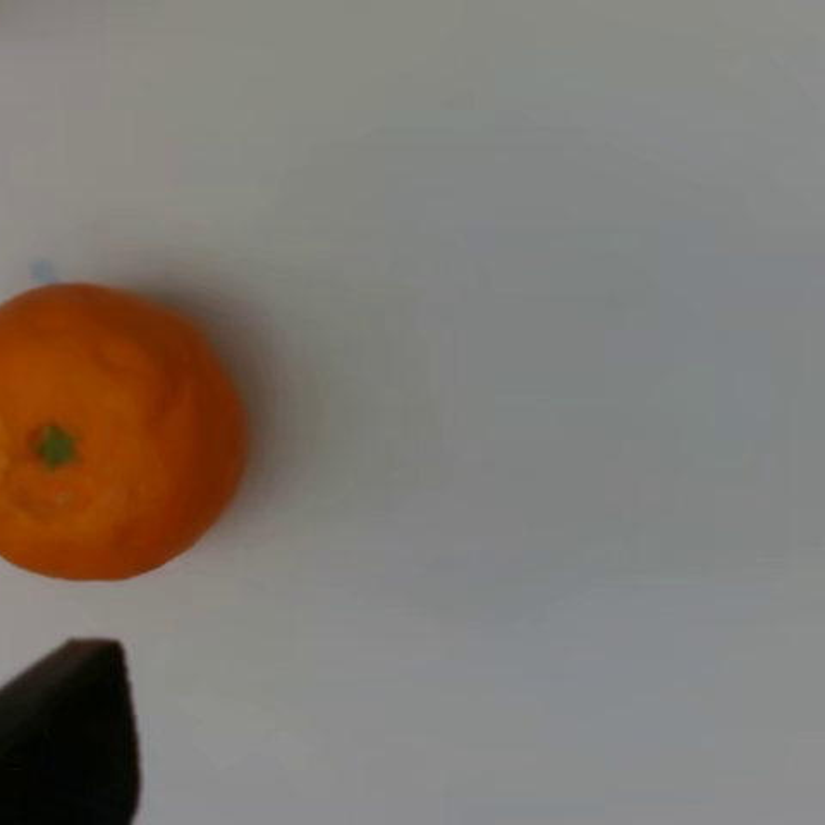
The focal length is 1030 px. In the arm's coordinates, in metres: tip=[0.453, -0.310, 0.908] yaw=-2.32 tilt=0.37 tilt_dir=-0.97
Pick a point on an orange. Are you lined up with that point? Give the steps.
Orange: pixel (85, 432)
Where the gripper would land: (454, 506)
Error right in the image ≈ -0.088 m
Error up in the image ≈ 0.024 m
Image right, in the arm's axes = (cos(yaw), sin(yaw)) = (cos(-2.32), sin(-2.32)) = (-0.681, -0.732)
Image up, in the arm's axes = (-sin(yaw), cos(yaw)) = (0.732, -0.681)
Move = error right × image right + error up × image up = -0.088 × (-0.681, -0.732) + 0.024 × (0.732, -0.681) = (0.077, 0.048) m
New position = tip + move = (0.453, -0.310) + (0.077, 0.048) = (0.530, -0.262) m
Length of the move = √(0.077² + 0.048²) = 0.091 m
Lined up (within 0.02 m)? 0.091 ≥ 0.02, so no
